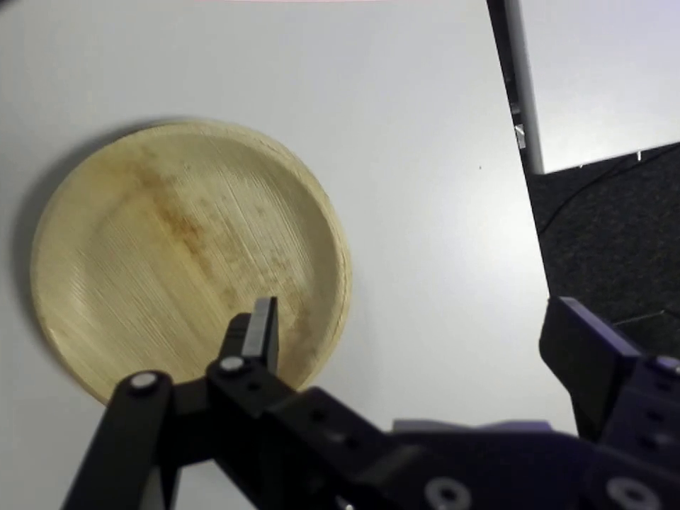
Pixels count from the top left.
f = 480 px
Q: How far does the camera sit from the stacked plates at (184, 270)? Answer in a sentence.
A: That's 40.8 cm.
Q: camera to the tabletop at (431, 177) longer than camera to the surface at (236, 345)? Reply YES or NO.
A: YES
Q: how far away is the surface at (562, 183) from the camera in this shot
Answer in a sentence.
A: It's about 132.0 cm away.
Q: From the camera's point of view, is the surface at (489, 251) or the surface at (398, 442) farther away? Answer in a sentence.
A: The farther one is the surface at (489, 251).
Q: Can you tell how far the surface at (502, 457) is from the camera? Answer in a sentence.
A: It's 8.5 cm away.
